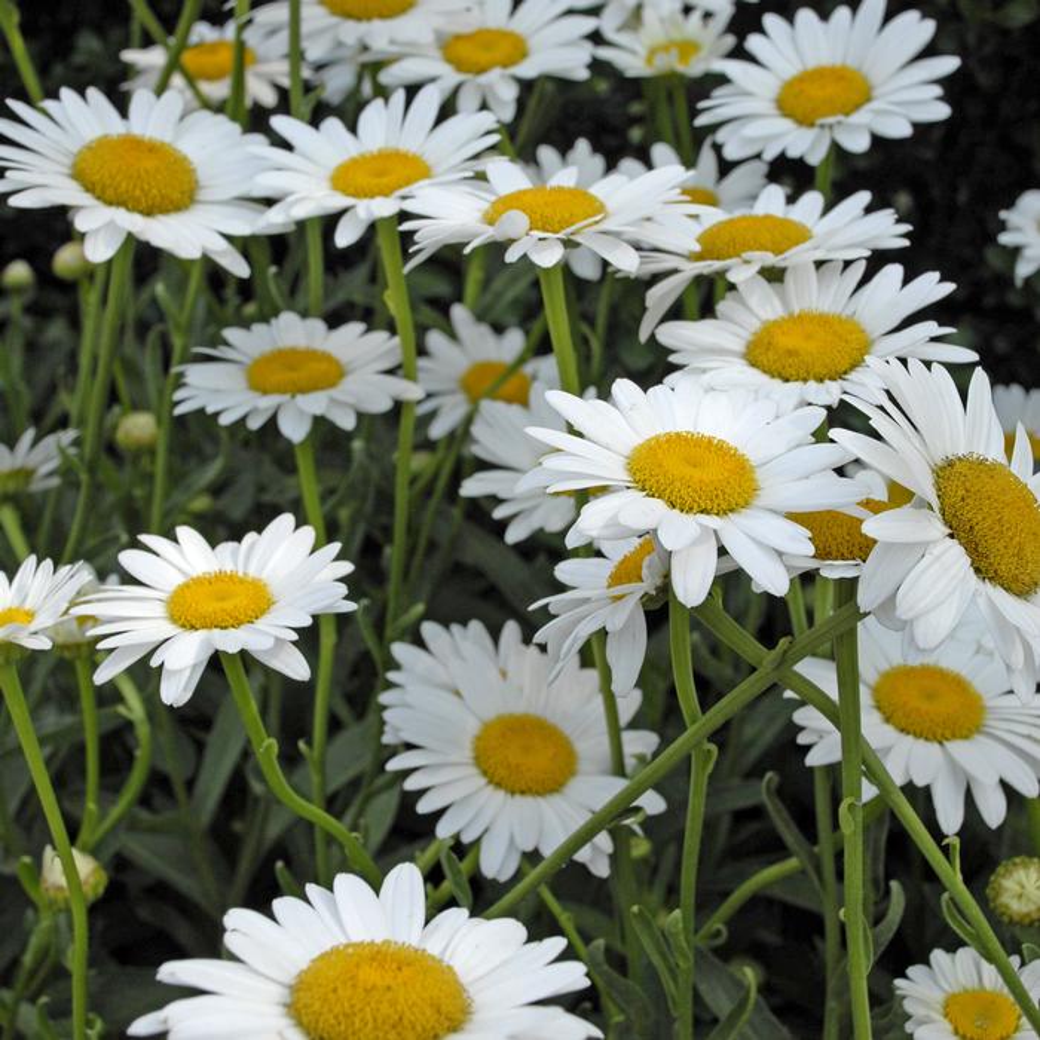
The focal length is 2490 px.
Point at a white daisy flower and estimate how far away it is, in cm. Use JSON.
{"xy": [696, 474], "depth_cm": 47.5}
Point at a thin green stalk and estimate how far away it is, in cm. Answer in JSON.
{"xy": [409, 407], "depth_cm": 63.0}
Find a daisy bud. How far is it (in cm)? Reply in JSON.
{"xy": [58, 877], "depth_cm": 55.2}
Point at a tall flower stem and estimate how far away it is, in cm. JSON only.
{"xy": [323, 657], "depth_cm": 57.9}
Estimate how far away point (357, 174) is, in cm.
62.7
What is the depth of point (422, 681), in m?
0.609
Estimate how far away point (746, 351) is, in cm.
58.1
